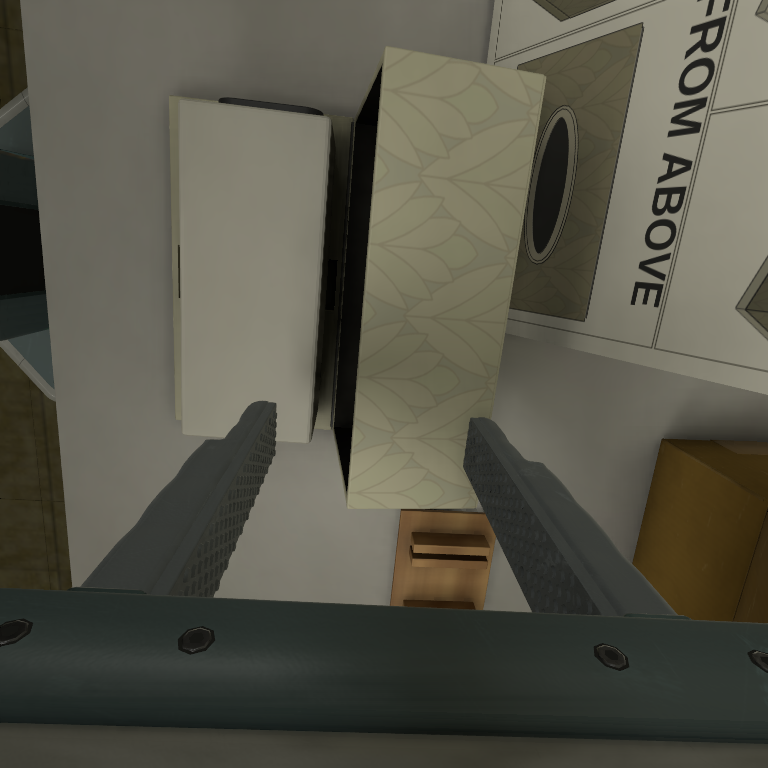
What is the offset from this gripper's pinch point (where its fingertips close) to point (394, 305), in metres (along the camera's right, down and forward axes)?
(0.010, -0.058, 0.009)

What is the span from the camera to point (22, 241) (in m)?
0.625

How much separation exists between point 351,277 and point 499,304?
12.1cm

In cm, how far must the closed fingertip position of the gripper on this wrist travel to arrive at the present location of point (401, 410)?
2.9

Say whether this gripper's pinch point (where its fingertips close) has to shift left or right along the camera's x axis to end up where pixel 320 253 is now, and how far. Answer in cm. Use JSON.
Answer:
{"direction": "left", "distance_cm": 2.9}

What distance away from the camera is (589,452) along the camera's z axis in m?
0.376

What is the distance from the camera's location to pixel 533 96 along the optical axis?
20.2 cm

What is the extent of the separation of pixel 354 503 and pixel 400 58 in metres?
0.198

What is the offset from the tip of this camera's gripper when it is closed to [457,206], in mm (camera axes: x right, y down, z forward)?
(37, -100, 2)

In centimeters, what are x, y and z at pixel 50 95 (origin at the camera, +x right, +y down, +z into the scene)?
(-20.2, -17.5, 28.8)

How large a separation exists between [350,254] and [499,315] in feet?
0.408

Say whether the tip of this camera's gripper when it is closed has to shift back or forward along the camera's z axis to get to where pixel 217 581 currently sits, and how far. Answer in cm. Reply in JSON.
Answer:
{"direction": "back", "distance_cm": 8.5}

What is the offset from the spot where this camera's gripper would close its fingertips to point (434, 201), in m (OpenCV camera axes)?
(0.027, -0.102, 0.000)

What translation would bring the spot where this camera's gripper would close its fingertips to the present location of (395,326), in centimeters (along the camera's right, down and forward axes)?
(1.0, -4.9, 1.2)

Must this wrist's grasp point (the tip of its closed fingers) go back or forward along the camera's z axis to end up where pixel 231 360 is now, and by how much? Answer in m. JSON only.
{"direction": "forward", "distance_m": 0.057}

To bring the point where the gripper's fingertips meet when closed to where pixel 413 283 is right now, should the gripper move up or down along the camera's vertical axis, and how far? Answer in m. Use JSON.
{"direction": "up", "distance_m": 0.068}

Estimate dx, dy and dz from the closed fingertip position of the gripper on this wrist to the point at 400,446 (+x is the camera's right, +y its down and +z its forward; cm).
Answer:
(1.3, 0.9, 2.9)

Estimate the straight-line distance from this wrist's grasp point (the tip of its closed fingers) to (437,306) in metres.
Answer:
0.067

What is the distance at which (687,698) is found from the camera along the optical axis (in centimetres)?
6.3

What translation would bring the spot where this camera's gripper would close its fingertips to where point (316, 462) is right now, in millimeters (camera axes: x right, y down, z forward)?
(-46, 38, 156)
